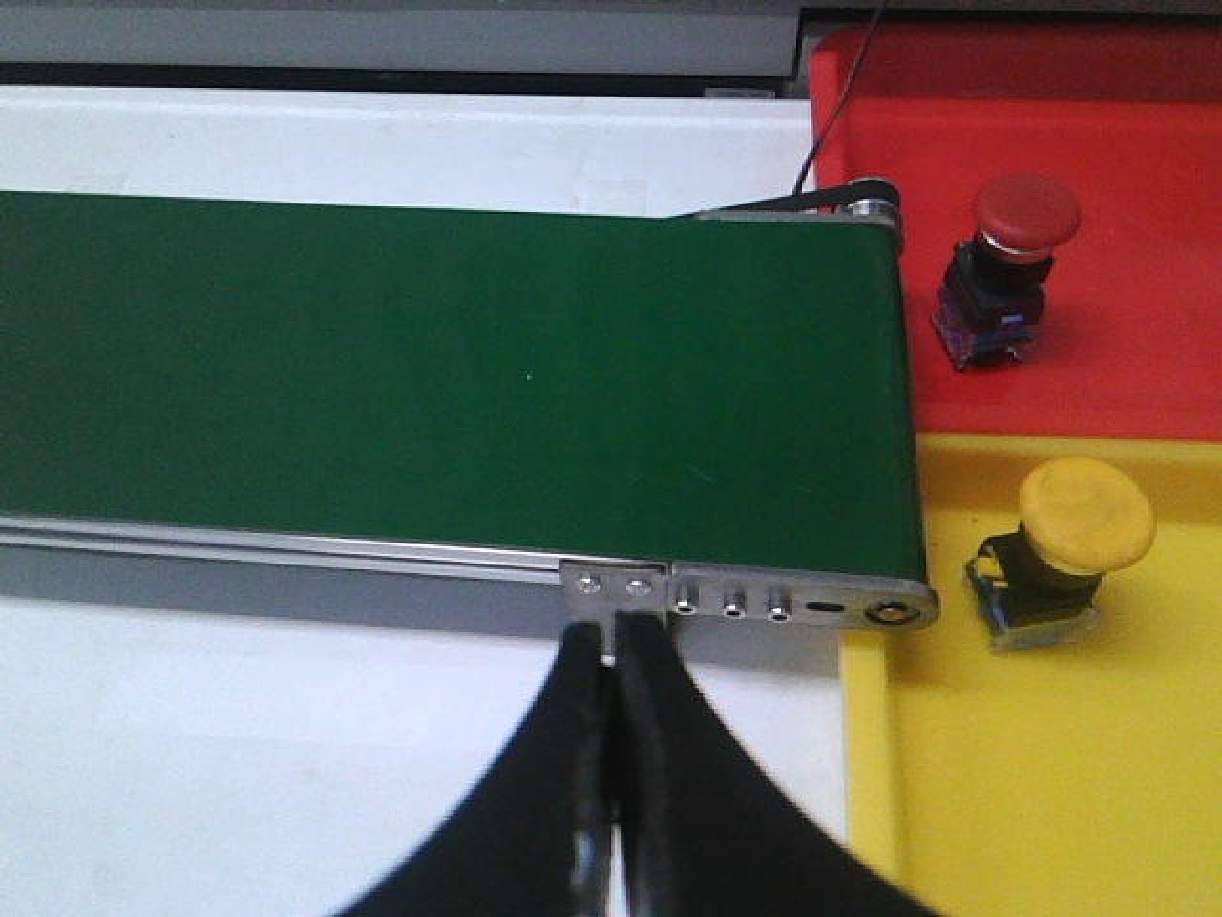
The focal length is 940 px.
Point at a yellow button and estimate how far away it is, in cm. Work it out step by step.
Position in the image: (1089, 516)
Endpoints: (1087, 459), (1087, 574)
Size in pixels = 574 - 459 = 115 px
True size ≈ 3.6 cm
Depth = focal length × true size / size in pixels = 940 × 3.6 / 115 = 29.4 cm
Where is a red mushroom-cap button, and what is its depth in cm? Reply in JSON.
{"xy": [1028, 211], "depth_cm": 35.2}
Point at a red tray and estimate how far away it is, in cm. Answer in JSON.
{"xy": [1110, 109], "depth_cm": 49.4}
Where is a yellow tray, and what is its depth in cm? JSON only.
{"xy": [1033, 782], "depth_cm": 31.0}
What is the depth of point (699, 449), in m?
0.311
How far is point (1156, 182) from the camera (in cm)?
46.6
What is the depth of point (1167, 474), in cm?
34.8
